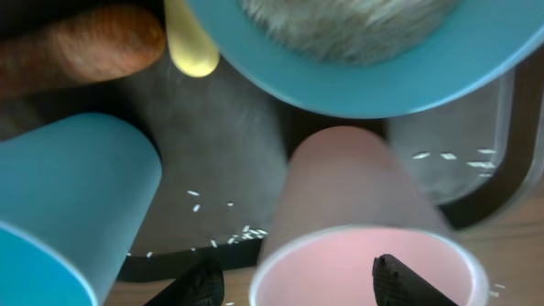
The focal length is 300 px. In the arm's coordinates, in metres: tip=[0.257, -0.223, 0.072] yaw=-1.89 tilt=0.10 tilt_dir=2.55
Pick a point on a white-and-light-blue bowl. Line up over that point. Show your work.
White-and-light-blue bowl: at (495, 30)
Spot straight below the gripper: (296, 175)
Error right in the image ≈ 0.062 m
Error up in the image ≈ 0.067 m
Image right, in the arm's axes = (cos(yaw), sin(yaw)) = (cos(-1.89), sin(-1.89)) = (-0.314, -0.949)
Image up, in the arm's axes = (-sin(yaw), cos(yaw)) = (0.949, -0.314)
Move = error right · image right + error up · image up = 0.062 · (-0.314, -0.949) + 0.067 · (0.949, -0.314) = (0.044, -0.080) m
Goal = tip + move = (0.257, -0.223) + (0.044, -0.080) = (0.301, -0.303) m
Distance to move = √(0.044² + (-0.080)²) = 0.091 m
Already lined up (within 0.02 m)? 0.091 ≥ 0.02, so no
